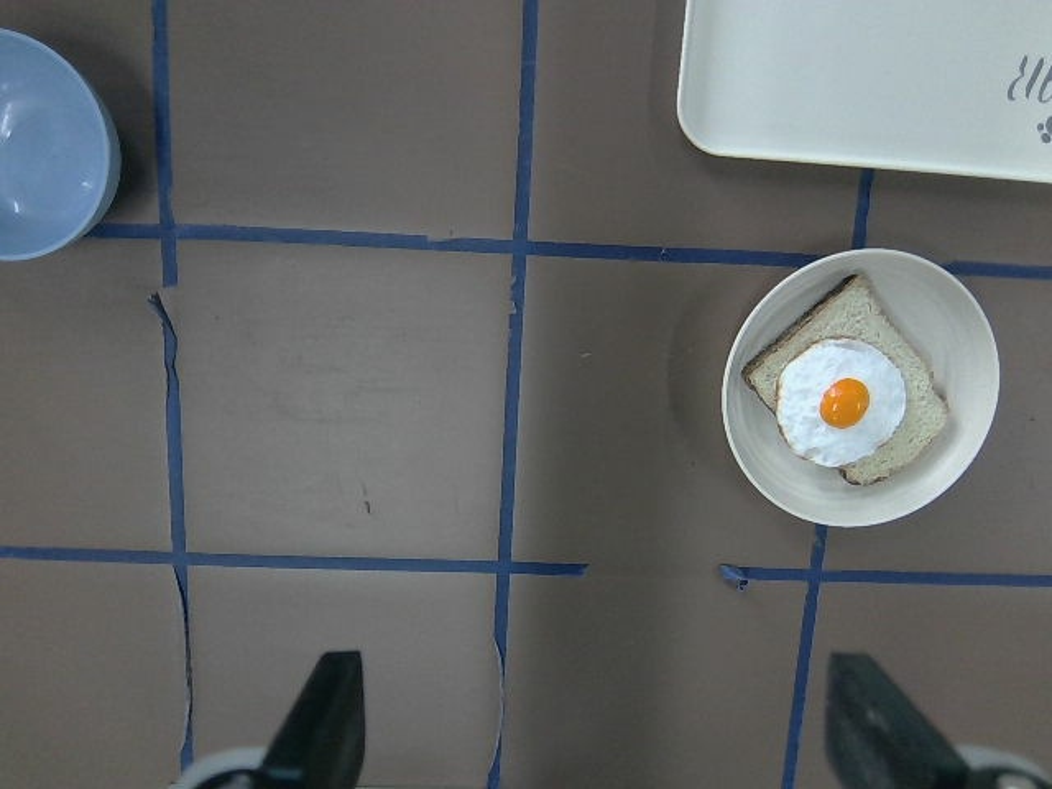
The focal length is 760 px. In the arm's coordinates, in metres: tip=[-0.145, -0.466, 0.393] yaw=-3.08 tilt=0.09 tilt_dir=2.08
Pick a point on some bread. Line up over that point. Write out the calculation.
Bread: at (848, 311)
Spot straight below the gripper: (526, 375)
Error right in the image ≈ 0.225 m
Error up in the image ≈ 0.044 m
Image right, in the arm's axes = (cos(yaw), sin(yaw)) = (cos(-3.08), sin(-3.08)) = (-0.998, -0.062)
Image up, in the arm's axes = (-sin(yaw), cos(yaw)) = (0.062, -0.998)
Move = error right * image right + error up * image up = 0.225 * (-0.998, -0.062) + 0.044 * (0.062, -0.998) = (-0.222, -0.058) m
Target = tip + move = (-0.145, -0.466) + (-0.222, -0.058) = (-0.367, -0.524) m
Distance to move = sqrt((-0.222)^2 + (-0.058)^2) = 0.229 m
Already lined up (within 0.02 m)? 0.229 >= 0.02, so no
